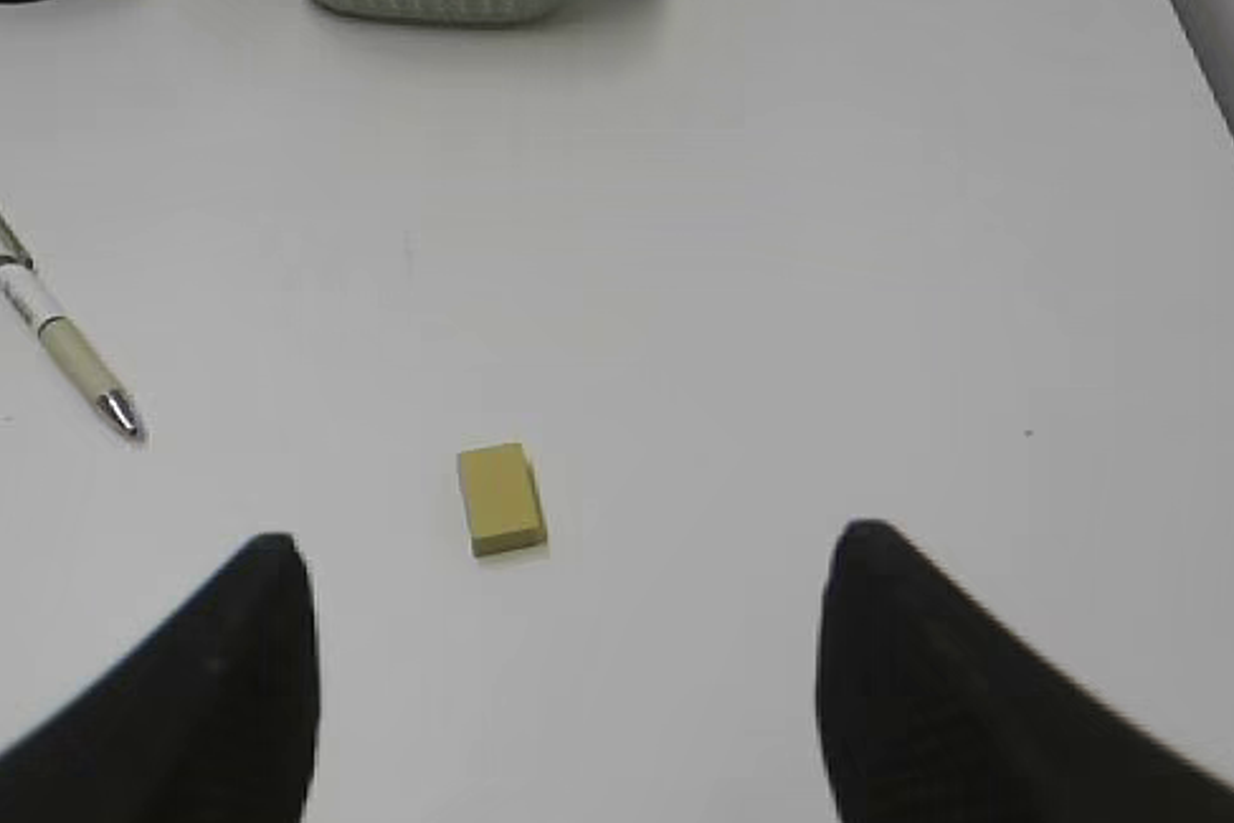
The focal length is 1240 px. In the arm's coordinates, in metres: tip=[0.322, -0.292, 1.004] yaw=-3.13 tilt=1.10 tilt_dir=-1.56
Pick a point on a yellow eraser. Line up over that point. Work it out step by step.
Yellow eraser: at (495, 474)
Spot straight below the gripper: below the image
Error right in the image ~ -0.021 m
Error up in the image ~ 0.155 m
Image right, in the arm's axes = (cos(yaw), sin(yaw)) = (cos(-3.13), sin(-3.13)) = (-1.000, -0.012)
Image up, in the arm's axes = (-sin(yaw), cos(yaw)) = (0.012, -1.000)
Move = error right * image right + error up * image up = -0.021 * (-1.000, -0.012) + 0.155 * (0.012, -1.000) = (0.023, -0.155) m
Target = tip + move = (0.322, -0.292) + (0.023, -0.155) = (0.345, -0.447) m
Length of the move = sqrt(0.023**2 + (-0.155)**2) = 0.157 m
Lined up before moving (within 0.02 m)? 0.157 >= 0.02, so no
